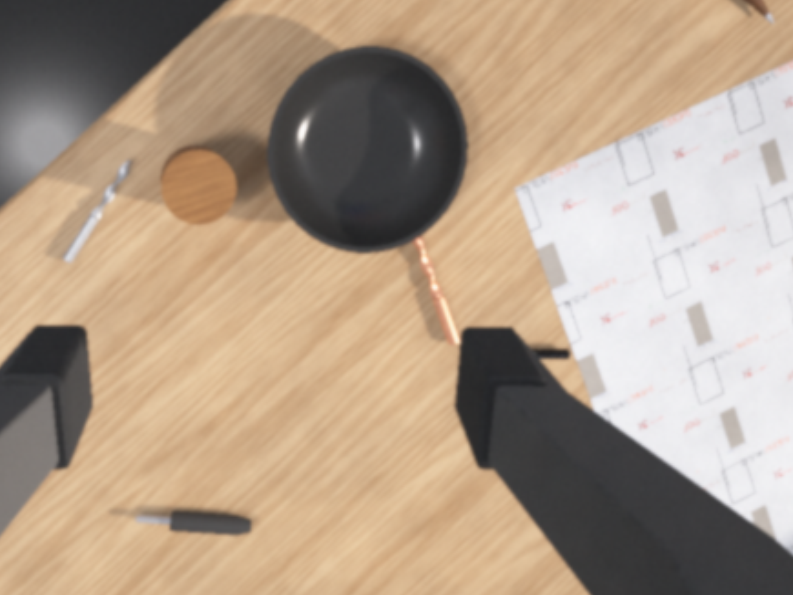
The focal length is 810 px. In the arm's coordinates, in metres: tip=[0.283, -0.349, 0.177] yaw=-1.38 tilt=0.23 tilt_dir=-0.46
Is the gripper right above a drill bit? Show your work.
Drill bit: pixel (95, 214)
Going straight down, the gripper lands at: (201, 205)
Gap right in the image: about -0.049 m
Gap up in the image: about -0.009 m
Image right, in the arm's axes = (cos(yaw), sin(yaw)) = (cos(-1.38), sin(-1.38)) = (0.190, -0.982)
Image up, in the arm's axes = (-sin(yaw), cos(yaw)) = (0.982, 0.190)
Move = gap right * image right + gap up * image up = -0.049 * (0.190, -0.982) + (-0.009) * (0.982, 0.190) = (-0.018, 0.046) m
New position = tip + move = (0.283, -0.349) + (-0.018, 0.046) = (0.265, -0.303) m
Length of the move = sqrt((-0.018)^2 + 0.046^2) = 0.049 m
Lined up (within 0.02 m)? 0.049 >= 0.02, so no
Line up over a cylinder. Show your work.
Cylinder: pixel (197, 185)
Going straight down, the gripper lands at: (201, 205)
Gap right in the image: about -0.001 m
Gap up in the image: about 0.008 m
Image right, in the arm's axes = (cos(yaw), sin(yaw)) = (cos(-1.38), sin(-1.38)) = (0.190, -0.982)
Image up, in the arm's axes = (-sin(yaw), cos(yaw)) = (0.982, 0.190)
Move = gap right * image right + gap up * image up = -0.001 * (0.190, -0.982) + 0.008 * (0.982, 0.190) = (0.008, 0.003) m
New position = tip + move = (0.283, -0.349) + (0.008, 0.003) = (0.291, -0.346) m
Length of the move = sqrt(0.008^2 + 0.003^2) = 0.009 m
Already lined up (within 0.02 m)? 0.009 < 0.02, so yes
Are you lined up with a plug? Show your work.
Plug: pixel (201, 522)
Going straight down, the gripper lands at: (201, 205)
Gap right in the image: about 0.000 m
Gap up in the image: about -0.168 m
Image right, in the arm's axes = (cos(yaw), sin(yaw)) = (cos(-1.38), sin(-1.38)) = (0.190, -0.982)
Image up, in the arm's axes = (-sin(yaw), cos(yaw)) = (0.982, 0.190)
Move = gap right * image right + gap up * image up = 0.000 * (0.190, -0.982) + (-0.168) * (0.982, 0.190) = (-0.165, -0.032) m
New position = tip + move = (0.283, -0.349) + (-0.165, -0.032) = (0.118, -0.381) m
Length of the move = sqrt((-0.165)^2 + (-0.032)^2) = 0.168 m
Lined up (within 0.02 m)? 0.168 >= 0.02, so no
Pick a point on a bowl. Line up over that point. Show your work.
Bowl: pixel (367, 148)
Going straight down, the gripper lands at: (201, 205)
Gap right in the image: about 0.085 m
Gap up in the image: about 0.022 m
Image right, in the arm's axes = (cos(yaw), sin(yaw)) = (cos(-1.38), sin(-1.38)) = (0.190, -0.982)
Image up, in the arm's axes = (-sin(yaw), cos(yaw)) = (0.982, 0.190)
Move = gap right * image right + gap up * image up = 0.085 * (0.190, -0.982) + 0.022 * (0.982, 0.190) = (0.038, -0.079) m
New position = tip + move = (0.283, -0.349) + (0.038, -0.079) = (0.321, -0.428) m
Length of the move = sqrt(0.038^2 + (-0.079)^2) = 0.088 m
Already lined up (within 0.02 m)? 0.088 >= 0.02, so no
